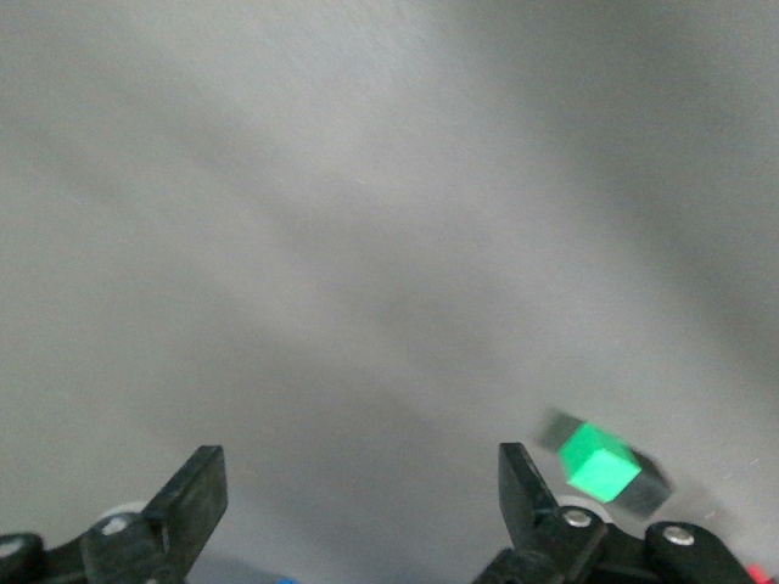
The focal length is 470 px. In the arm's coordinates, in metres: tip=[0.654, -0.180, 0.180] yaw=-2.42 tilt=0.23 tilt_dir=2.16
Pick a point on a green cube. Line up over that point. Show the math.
Green cube: pixel (599, 465)
Going straight down, the gripper lands at: (386, 303)
Error right in the image ≈ 0.149 m
Error up in the image ≈ -0.107 m
Image right, in the arm's axes = (cos(yaw), sin(yaw)) = (cos(-2.42), sin(-2.42)) = (-0.751, -0.661)
Image up, in the arm's axes = (-sin(yaw), cos(yaw)) = (0.661, -0.751)
Move = error right · image right + error up · image up = 0.149 · (-0.751, -0.661) + (-0.107) · (0.661, -0.751) = (-0.183, -0.018) m
Goal = tip + move = (0.654, -0.180) + (-0.183, -0.018) = (0.471, -0.198) m
Length of the move = √((-0.183)² + (-0.018)²) = 0.184 m
Lined up to begin with (within 0.02 m)? 0.184 ≥ 0.02, so no
